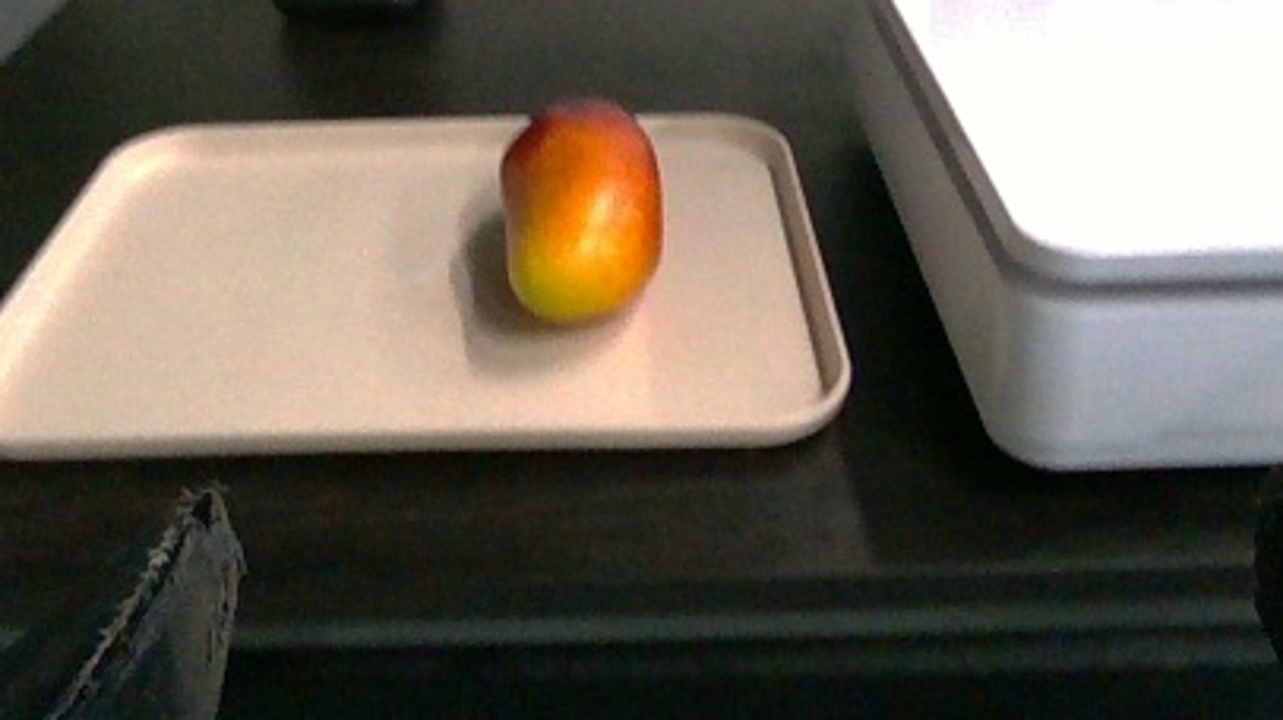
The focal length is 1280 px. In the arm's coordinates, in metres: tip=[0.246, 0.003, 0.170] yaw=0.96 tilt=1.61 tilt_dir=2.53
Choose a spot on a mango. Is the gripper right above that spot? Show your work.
Mango: at (579, 213)
Going straight down, the gripper lands: below the image
Gap right in the image ≈ -0.026 m
Gap up in the image ≈ 0.315 m
Image right, in the arm's axes = (cos(yaw), sin(yaw)) = (cos(0.96), sin(0.96)) = (0.574, 0.819)
Image up, in the arm's axes = (-sin(yaw), cos(yaw)) = (-0.819, 0.574)
Move = gap right × image right + gap up × image up = -0.026 × (0.574, 0.819) + 0.315 × (-0.819, 0.574) = (-0.273, 0.160) m
New position = tip + move = (0.246, 0.003) + (-0.273, 0.160) = (-0.027, 0.163) m
Distance to move = √((-0.273)² + 0.160²) = 0.316 m
Lined up (within 0.02 m)? 0.316 ≥ 0.02, so no
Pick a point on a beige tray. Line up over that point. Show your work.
Beige tray: at (213, 339)
Going straight down, the gripper lands: below the image
Gap right in the image ≈ -0.162 m
Gap up in the image ≈ 0.313 m
Image right, in the arm's axes = (cos(yaw), sin(yaw)) = (cos(0.96), sin(0.96)) = (0.574, 0.819)
Image up, in the arm's axes = (-sin(yaw), cos(yaw)) = (-0.819, 0.574)
Move = gap right × image right + gap up × image up = -0.162 × (0.574, 0.819) + 0.313 × (-0.819, 0.574) = (-0.349, 0.047) m
New position = tip + move = (0.246, 0.003) + (-0.349, 0.047) = (-0.103, 0.050) m
Distance to move = √((-0.349)² + 0.047²) = 0.352 m
Already lined up (within 0.02 m)? 0.352 ≥ 0.02, so no
